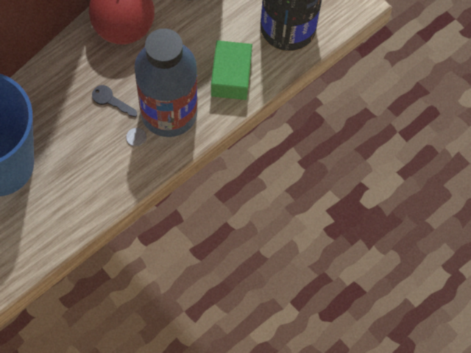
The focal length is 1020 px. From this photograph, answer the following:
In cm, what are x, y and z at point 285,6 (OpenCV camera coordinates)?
(4.3, -14.7, 88.0)

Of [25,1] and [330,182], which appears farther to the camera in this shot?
[330,182]

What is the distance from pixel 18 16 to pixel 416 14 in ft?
4.04

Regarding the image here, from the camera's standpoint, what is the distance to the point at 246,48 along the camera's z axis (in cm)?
92.3

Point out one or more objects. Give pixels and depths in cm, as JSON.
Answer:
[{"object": "block", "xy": [231, 70], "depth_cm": 91.4}, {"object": "coin", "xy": [136, 137], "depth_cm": 91.0}]

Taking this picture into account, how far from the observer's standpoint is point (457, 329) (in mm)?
1723

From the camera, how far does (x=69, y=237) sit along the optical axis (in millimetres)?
874

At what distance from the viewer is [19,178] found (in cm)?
86.5

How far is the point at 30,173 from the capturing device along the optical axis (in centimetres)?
88.9

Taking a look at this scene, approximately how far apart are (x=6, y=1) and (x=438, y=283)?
43.66 inches

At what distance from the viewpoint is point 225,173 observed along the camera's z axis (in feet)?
5.99

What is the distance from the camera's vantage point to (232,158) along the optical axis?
183.8cm

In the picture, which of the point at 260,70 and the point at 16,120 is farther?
the point at 260,70

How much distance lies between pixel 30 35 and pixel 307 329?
0.94 metres

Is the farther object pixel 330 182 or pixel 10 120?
pixel 330 182

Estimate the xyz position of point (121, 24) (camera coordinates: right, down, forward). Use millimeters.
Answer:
(-102, -135, 906)

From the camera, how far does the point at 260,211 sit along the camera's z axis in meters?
1.80

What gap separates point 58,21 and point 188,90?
16.7 centimetres
